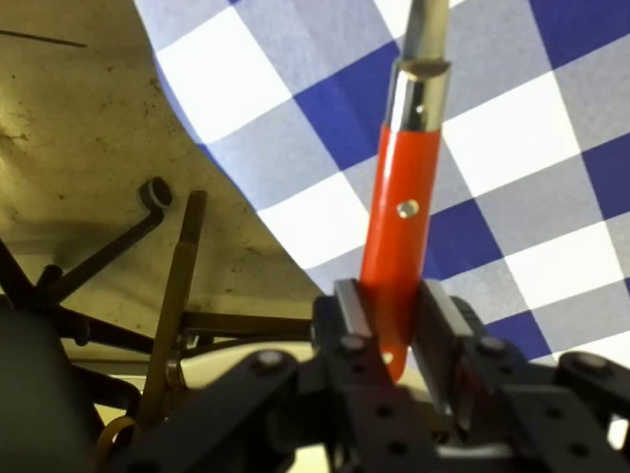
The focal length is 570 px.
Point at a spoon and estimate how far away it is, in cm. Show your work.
Pixel: (407, 169)
Endpoints: (377, 171), (434, 179)
Size in the image = √((434 − 377)² + (179 − 171)²) = 58 px
Physical size ≈ 1.4 cm
Depth = focal length × physical size / size in the image = 570 × 1.4 / 58 = 13.8 cm
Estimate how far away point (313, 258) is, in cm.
28.4
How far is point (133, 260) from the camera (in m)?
1.419
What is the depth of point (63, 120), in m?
1.169
